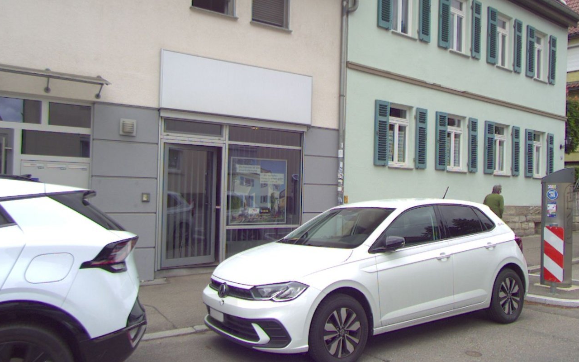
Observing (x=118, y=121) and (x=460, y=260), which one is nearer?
(x=460, y=260)

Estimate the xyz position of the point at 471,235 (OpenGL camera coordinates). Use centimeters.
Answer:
(209, -60, -516)

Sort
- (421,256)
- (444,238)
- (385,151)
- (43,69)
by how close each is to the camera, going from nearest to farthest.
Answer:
(421,256) < (444,238) < (43,69) < (385,151)

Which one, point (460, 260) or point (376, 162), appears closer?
point (460, 260)

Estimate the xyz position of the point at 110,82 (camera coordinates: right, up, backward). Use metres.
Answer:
(-2.82, 1.49, -6.95)

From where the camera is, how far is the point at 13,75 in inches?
247

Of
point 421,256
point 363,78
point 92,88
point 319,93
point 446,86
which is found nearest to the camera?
point 421,256

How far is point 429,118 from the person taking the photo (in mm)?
11135

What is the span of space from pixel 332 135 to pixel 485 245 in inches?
180

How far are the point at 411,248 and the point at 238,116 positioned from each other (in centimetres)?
451

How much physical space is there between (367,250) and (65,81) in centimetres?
516

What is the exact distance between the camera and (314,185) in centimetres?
904

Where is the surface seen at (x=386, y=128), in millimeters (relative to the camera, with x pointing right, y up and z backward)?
(2252, 1159, -10374)

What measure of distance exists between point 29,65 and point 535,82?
46.2ft

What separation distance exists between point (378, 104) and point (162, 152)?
4.96m

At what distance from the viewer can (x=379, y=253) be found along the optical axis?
14.1 ft

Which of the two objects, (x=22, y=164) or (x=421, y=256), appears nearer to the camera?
(x=421, y=256)

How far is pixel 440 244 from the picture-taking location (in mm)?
4784

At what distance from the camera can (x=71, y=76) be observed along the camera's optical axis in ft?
20.5

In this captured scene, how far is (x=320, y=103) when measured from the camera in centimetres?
908

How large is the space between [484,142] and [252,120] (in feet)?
24.5

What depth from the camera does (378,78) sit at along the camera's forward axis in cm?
1006

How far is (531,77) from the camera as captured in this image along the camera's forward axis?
46.5 ft
